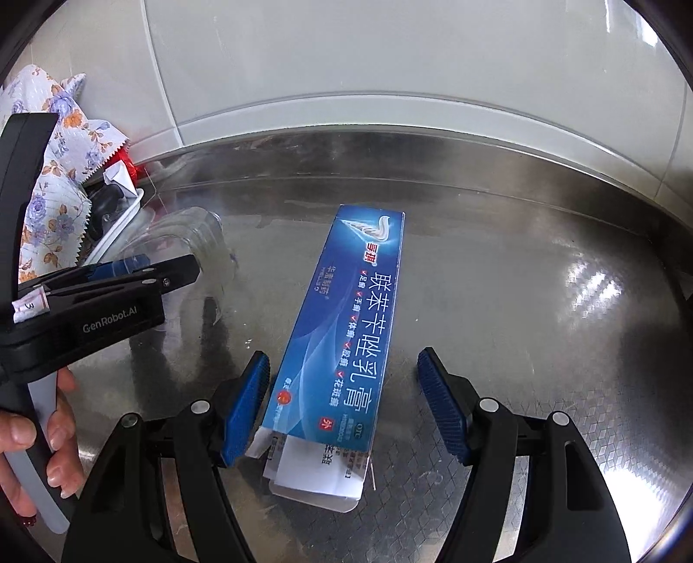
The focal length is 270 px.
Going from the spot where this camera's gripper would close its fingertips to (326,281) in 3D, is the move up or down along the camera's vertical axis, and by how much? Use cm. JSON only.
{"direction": "up", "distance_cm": 3.8}

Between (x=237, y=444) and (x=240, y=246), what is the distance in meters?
0.149

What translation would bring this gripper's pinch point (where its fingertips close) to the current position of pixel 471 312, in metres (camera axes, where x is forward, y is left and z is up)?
(0.008, -0.069, 0.021)

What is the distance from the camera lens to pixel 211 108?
200mm

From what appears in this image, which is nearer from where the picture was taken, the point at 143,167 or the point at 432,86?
the point at 432,86

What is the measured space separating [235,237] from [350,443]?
0.172 meters

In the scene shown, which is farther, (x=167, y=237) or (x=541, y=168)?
(x=541, y=168)

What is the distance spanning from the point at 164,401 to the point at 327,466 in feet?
0.338

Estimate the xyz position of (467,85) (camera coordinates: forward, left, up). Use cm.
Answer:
(15.0, -9.6, 15.8)

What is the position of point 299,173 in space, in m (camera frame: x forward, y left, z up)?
(0.242, 0.046, 0.110)

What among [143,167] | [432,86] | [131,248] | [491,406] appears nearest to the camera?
[491,406]

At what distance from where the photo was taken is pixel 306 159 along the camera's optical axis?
0.230 metres

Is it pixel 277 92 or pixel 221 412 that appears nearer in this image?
pixel 221 412

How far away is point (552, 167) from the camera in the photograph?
170 mm

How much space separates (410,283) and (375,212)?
0.046 m

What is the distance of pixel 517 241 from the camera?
0.169 metres

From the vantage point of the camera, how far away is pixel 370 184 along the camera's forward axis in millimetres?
224

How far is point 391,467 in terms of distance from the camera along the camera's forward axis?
9.3cm

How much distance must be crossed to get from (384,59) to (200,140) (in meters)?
0.209

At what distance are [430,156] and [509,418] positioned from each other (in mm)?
207

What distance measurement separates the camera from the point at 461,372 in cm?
11.7

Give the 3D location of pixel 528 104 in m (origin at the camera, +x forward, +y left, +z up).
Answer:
(0.143, -0.152, 0.150)

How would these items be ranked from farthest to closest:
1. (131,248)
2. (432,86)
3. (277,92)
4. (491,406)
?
1. (277,92)
2. (432,86)
3. (131,248)
4. (491,406)

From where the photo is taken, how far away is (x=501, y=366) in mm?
115

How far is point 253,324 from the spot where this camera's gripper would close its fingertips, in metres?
0.058

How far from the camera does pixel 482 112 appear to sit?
16.4cm

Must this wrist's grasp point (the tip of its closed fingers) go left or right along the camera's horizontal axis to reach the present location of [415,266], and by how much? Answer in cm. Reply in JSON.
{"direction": "right", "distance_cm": 4.2}
